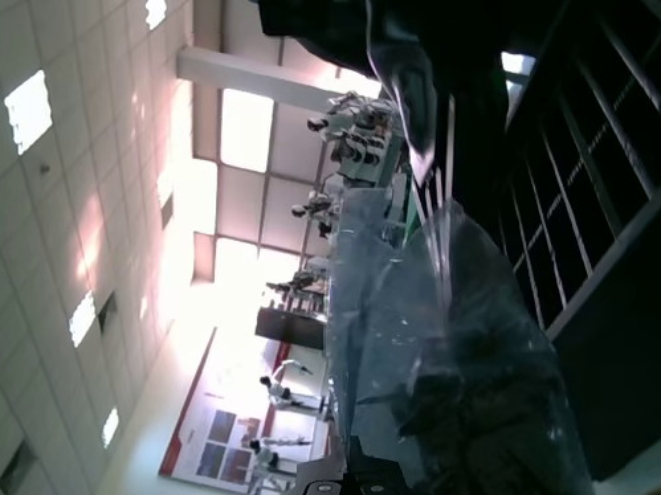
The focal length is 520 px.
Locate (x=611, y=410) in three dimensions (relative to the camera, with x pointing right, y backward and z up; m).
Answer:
(0.236, -0.432, -0.138)

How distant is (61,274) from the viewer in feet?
17.805

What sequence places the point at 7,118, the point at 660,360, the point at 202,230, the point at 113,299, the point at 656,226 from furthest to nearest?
the point at 202,230, the point at 113,299, the point at 7,118, the point at 660,360, the point at 656,226

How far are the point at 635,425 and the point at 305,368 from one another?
797.8 cm

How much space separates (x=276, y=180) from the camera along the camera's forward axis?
8.845m

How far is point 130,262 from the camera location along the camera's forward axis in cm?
719.5

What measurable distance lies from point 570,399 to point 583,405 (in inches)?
0.59

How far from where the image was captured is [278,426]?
7.869 meters

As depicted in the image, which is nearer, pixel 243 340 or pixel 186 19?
pixel 186 19

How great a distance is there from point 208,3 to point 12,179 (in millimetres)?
4395

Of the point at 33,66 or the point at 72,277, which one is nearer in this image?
the point at 33,66

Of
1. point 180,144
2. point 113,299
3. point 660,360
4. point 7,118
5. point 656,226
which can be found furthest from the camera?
point 180,144

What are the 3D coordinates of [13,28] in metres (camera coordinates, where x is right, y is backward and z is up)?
(-2.455, -4.017, 1.699)

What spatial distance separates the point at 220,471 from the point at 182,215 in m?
4.191

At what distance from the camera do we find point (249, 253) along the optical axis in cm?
949.8

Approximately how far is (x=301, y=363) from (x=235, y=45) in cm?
499.4

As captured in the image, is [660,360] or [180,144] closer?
[660,360]

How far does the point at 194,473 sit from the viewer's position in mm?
7492

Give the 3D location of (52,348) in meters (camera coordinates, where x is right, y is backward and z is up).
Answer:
(-2.983, -5.476, -1.088)

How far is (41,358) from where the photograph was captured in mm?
5296

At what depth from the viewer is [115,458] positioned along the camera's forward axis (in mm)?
7586

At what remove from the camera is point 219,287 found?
31.532 feet

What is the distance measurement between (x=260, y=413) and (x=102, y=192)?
4162 millimetres
